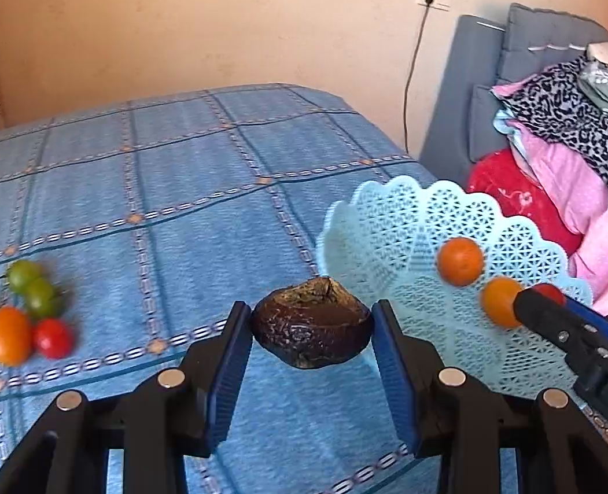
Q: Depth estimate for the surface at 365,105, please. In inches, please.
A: 52.2 inches
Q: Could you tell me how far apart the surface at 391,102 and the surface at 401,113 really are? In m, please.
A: 0.084 meters
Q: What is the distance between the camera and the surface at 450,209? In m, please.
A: 0.289 meters
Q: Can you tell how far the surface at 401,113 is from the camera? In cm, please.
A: 142.0 centimeters
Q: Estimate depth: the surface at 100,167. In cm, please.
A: 33.2 centimeters
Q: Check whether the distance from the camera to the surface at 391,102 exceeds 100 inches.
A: nope
